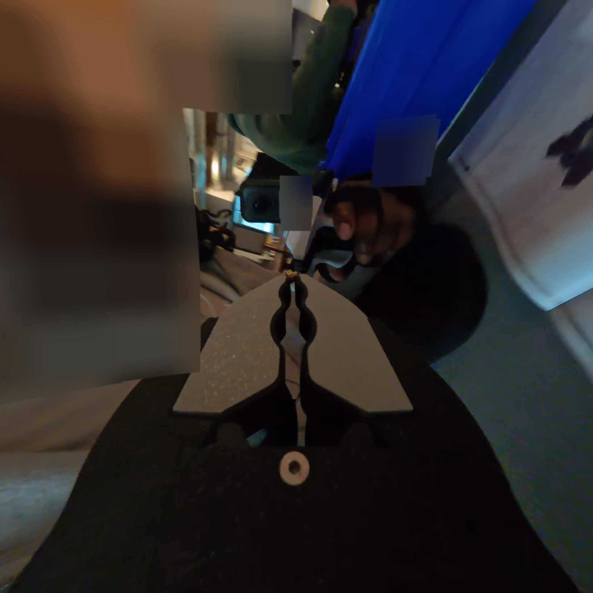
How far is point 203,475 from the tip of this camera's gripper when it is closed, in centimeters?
10.7

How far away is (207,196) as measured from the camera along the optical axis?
4.681 m

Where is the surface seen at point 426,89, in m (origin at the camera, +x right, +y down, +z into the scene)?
(0.124, -0.196, 0.236)

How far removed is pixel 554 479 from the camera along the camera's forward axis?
11.3 centimetres

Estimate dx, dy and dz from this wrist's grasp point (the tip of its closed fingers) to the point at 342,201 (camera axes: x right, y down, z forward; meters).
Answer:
(0.037, -0.065, 0.054)

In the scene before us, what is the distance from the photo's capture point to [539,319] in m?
0.137

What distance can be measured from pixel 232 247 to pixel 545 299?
0.336 m

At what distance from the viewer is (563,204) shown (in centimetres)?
13.4

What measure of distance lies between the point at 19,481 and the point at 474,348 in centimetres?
33.2

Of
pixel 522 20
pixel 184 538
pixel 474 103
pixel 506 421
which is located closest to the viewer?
pixel 184 538

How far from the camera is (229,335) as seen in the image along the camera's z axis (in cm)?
8.6

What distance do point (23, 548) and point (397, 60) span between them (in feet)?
1.535

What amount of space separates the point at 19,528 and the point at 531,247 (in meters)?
0.369

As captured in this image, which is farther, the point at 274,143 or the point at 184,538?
the point at 274,143

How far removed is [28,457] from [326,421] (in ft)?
0.829

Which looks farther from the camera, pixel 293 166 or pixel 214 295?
pixel 293 166

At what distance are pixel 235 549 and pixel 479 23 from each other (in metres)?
0.342

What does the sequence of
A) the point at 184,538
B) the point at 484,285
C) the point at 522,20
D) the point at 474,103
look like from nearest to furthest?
the point at 184,538 < the point at 484,285 < the point at 522,20 < the point at 474,103

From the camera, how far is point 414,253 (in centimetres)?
24.6

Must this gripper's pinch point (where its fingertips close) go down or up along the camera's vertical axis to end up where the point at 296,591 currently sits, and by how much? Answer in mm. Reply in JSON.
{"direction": "down", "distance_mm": 53}

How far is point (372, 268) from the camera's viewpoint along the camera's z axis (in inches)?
11.90

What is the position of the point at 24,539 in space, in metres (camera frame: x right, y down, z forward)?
(-0.183, 0.163, 0.167)

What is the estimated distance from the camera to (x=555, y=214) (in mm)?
136

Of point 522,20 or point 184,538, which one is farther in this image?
point 522,20

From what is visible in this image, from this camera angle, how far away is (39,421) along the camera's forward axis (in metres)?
0.201

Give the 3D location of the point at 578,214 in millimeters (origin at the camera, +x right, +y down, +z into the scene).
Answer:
(141, -41, 124)

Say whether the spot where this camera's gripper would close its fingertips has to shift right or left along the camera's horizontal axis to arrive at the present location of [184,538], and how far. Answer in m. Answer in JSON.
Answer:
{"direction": "left", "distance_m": 0.017}
